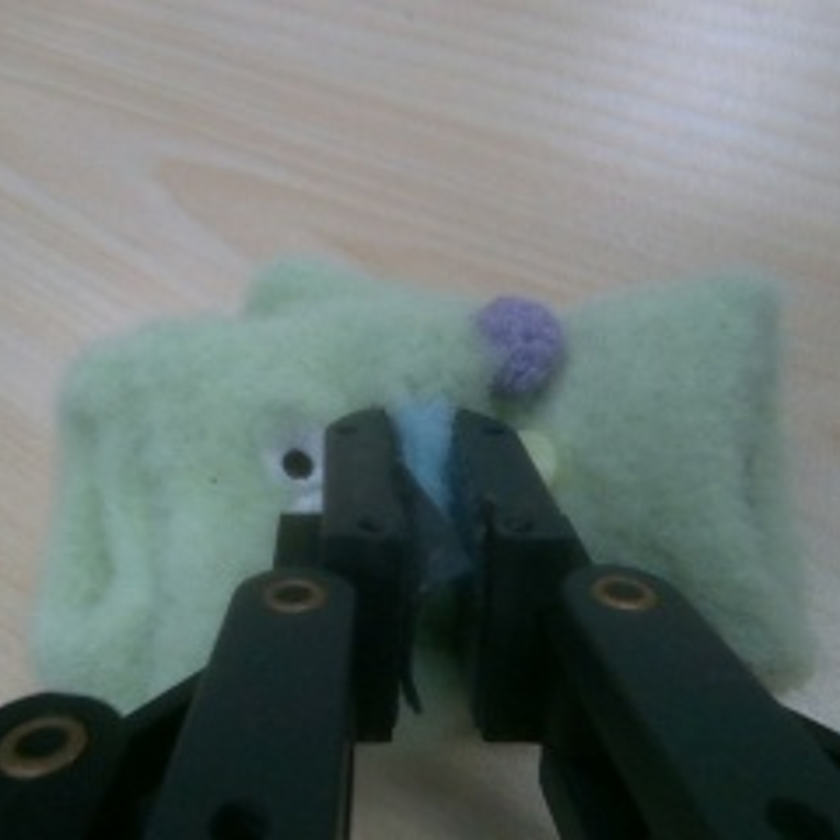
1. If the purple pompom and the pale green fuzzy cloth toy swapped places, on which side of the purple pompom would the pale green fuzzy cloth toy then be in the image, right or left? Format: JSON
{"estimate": "right"}
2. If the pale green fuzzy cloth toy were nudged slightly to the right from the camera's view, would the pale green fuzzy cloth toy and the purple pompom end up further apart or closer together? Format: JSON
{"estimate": "closer together"}
